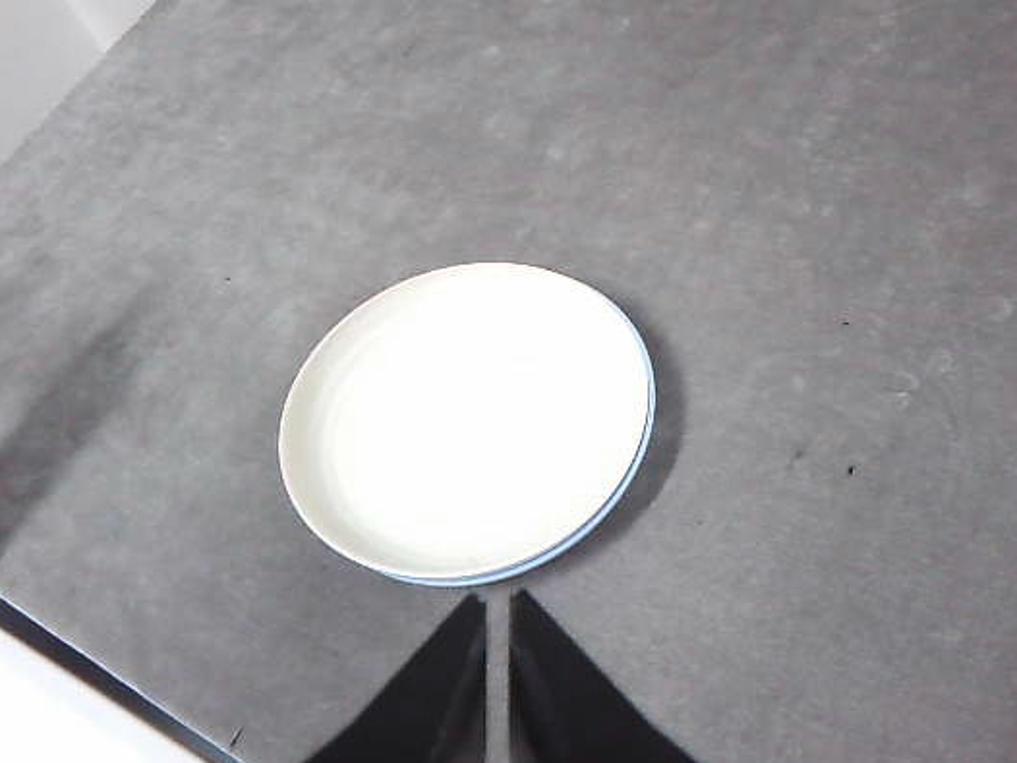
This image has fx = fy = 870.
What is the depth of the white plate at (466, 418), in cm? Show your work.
Physical size: about 21.1 cm
Edge pixels: (281, 424), (652, 424)
Apparent size = 652 - 281 = 371 px
Depth = focal length * physical size / apparent size = 870 * 21.1 / 371 = 49.5 cm
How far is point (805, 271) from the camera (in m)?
0.485
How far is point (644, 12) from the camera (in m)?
0.644
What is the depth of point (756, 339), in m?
0.471
